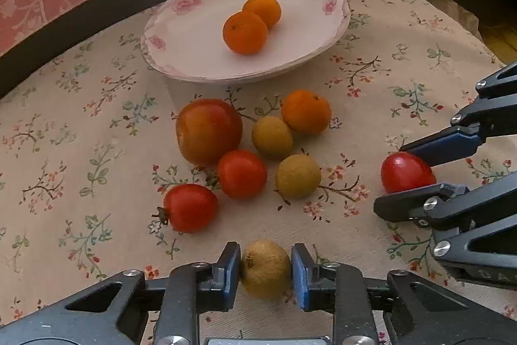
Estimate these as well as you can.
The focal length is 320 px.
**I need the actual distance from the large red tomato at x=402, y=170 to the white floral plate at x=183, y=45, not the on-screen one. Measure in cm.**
About 21.8 cm

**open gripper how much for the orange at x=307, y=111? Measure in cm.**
About 3.2 cm

